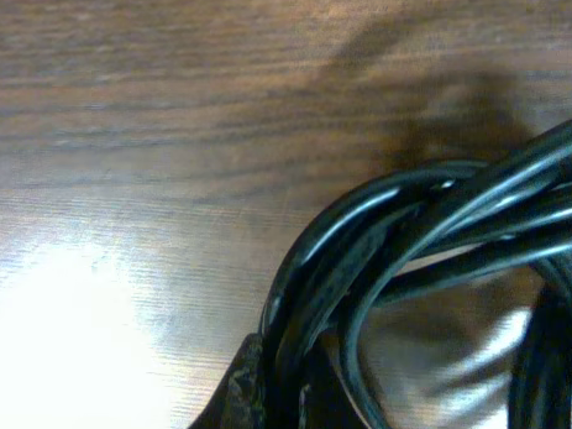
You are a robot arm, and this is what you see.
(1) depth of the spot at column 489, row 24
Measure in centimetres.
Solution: 9.4 centimetres.
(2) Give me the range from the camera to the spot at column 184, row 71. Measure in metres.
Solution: 0.105 metres.
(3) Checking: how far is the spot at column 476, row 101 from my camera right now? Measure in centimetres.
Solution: 9.9 centimetres.
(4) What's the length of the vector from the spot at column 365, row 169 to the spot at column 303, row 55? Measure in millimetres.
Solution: 34 millimetres.
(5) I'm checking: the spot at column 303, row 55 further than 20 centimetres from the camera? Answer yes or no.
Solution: No.
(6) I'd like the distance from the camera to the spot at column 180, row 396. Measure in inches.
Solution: 5.5 inches.
